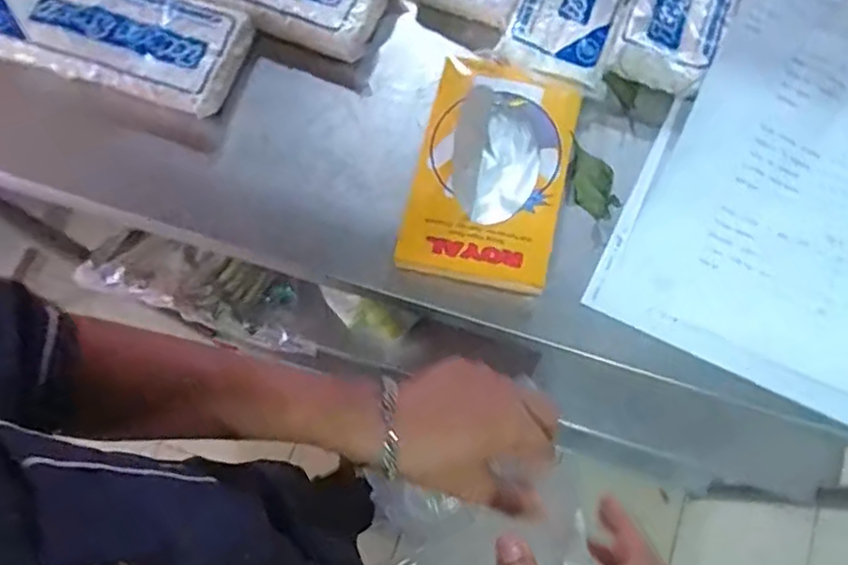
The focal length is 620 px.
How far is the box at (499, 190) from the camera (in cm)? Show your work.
Edge pixels: (511, 65), (464, 282)
True span ≈ 18.6 cm
Span in the image = √((511 − 464)² + (282 − 65)²) = 222 px
Depth = focal length × true span ÷ span in the image = 620 × 18.6 ÷ 222 = 51.9 cm
